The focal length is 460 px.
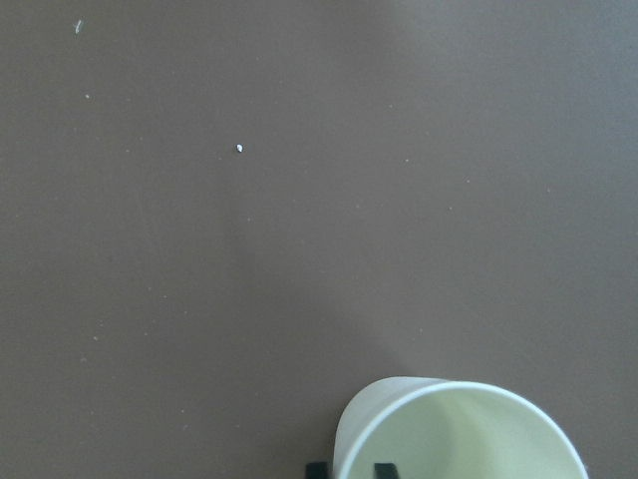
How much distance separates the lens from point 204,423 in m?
0.206

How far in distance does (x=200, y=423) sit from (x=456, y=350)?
12.1 cm

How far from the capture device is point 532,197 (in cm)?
23.1

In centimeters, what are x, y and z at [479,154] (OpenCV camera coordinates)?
(8.0, -4.4, 23.2)

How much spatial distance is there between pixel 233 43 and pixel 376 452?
0.207 metres

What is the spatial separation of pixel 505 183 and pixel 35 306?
22.9 centimetres

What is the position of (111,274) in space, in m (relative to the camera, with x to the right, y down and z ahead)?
(-0.095, 0.015, 0.212)

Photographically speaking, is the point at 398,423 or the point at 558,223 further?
the point at 558,223

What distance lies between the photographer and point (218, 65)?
0.230 meters

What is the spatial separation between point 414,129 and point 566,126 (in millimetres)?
80

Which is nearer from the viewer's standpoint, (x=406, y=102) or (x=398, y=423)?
(x=398, y=423)

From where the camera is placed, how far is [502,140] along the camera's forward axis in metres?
0.234

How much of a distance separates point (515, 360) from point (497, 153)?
102 millimetres

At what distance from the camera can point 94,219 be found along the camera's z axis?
215 mm

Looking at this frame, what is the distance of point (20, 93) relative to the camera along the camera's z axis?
22.1 cm

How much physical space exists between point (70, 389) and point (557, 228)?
240mm

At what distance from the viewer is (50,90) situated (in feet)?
0.729

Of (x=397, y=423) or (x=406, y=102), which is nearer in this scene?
(x=397, y=423)

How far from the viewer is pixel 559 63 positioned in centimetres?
24.2

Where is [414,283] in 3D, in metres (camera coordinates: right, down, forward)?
(0.045, 0.020, 0.221)

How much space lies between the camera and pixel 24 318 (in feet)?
0.679
